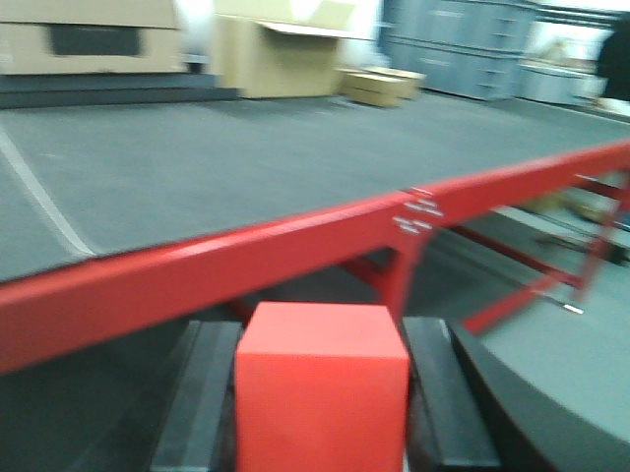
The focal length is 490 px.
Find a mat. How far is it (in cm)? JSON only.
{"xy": [246, 156], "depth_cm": 107.4}
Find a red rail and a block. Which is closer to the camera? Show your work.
Red rail: pixel (197, 270), depth ≈ 68.9 cm
Block: pixel (323, 388), depth ≈ 9.5 cm
Compare the depths: 9.5 < 68.9
Closer: block
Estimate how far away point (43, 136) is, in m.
1.065
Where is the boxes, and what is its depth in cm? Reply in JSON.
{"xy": [284, 59], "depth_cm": 163.9}
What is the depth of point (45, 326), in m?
0.577
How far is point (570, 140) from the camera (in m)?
1.563
